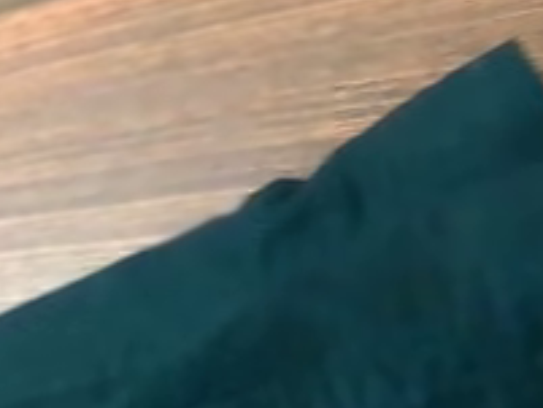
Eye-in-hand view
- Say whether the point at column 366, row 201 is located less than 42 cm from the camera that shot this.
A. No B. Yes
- B
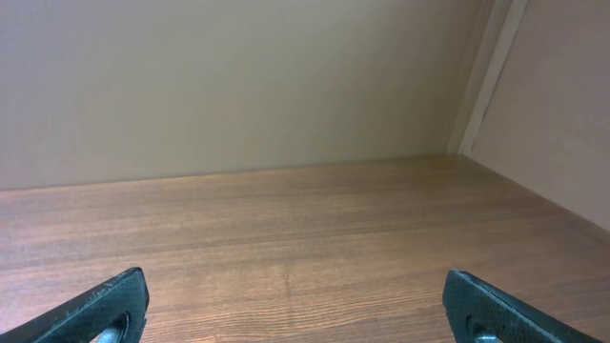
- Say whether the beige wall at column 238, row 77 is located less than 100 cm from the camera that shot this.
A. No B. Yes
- B
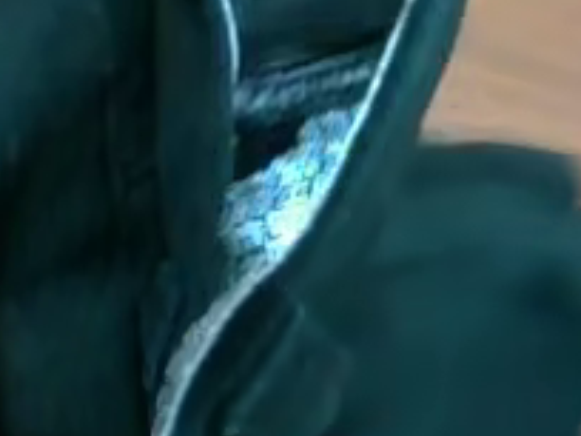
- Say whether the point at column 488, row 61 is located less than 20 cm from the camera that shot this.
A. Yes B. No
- B
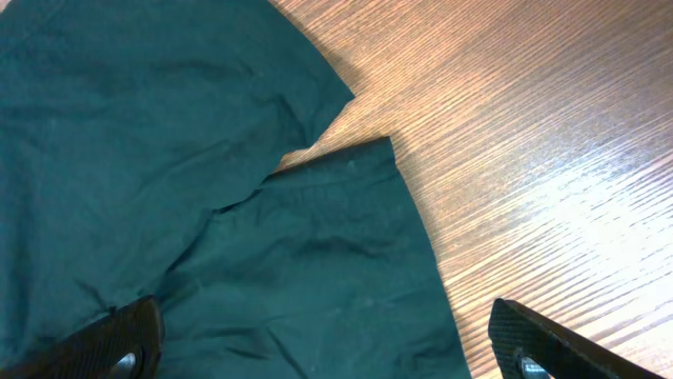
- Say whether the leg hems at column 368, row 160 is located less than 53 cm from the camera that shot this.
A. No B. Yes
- B
